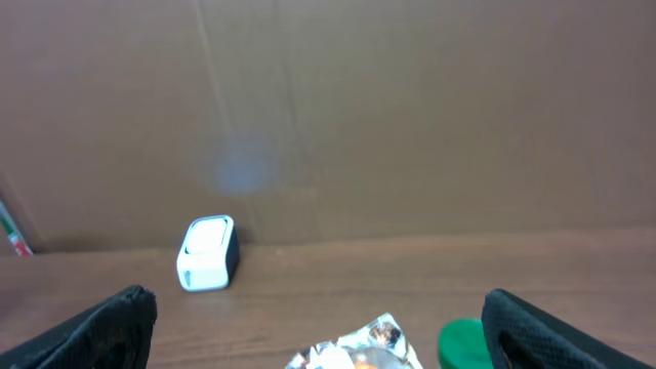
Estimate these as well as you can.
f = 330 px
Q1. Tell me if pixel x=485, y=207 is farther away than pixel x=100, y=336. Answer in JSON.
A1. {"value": true}

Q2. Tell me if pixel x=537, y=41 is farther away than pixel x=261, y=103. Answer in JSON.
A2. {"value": false}

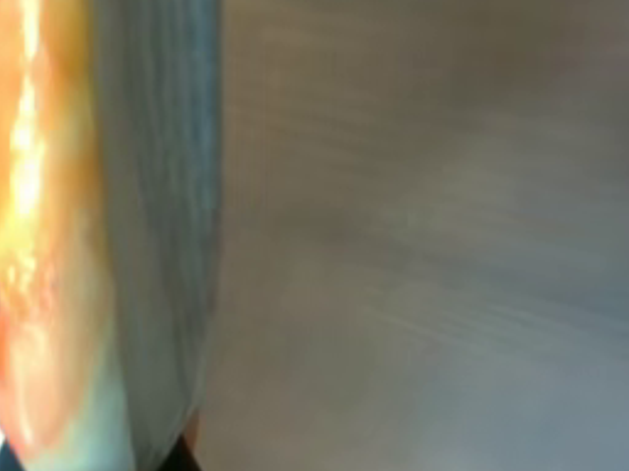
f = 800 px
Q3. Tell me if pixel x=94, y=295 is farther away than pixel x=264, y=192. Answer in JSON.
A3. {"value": false}

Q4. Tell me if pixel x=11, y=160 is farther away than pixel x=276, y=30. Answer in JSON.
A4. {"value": false}

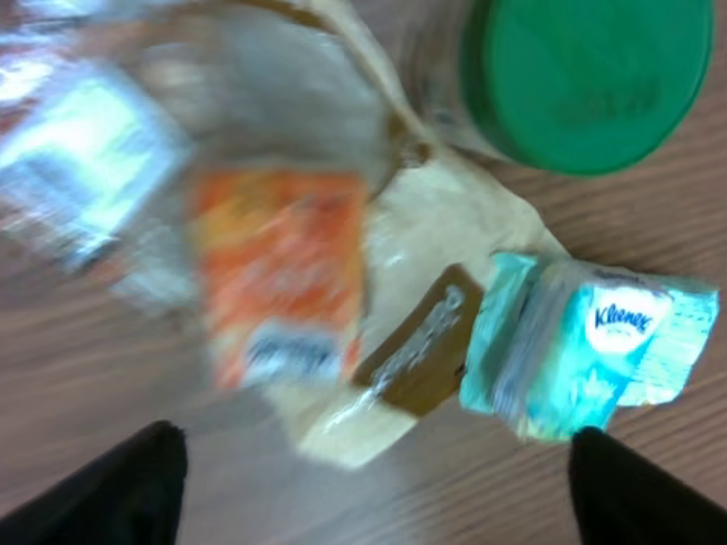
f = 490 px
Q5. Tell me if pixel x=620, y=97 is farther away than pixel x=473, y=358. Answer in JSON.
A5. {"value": false}

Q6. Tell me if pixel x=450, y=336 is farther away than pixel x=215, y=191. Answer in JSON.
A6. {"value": true}

